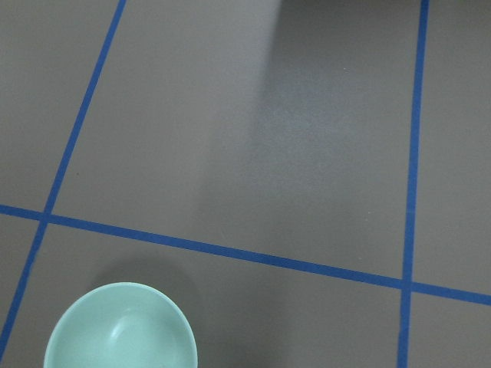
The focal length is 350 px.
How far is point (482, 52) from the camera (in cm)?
43.6
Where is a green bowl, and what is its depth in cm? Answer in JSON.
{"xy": [123, 325], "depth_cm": 36.1}
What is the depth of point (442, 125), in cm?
41.2
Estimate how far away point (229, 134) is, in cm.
42.1
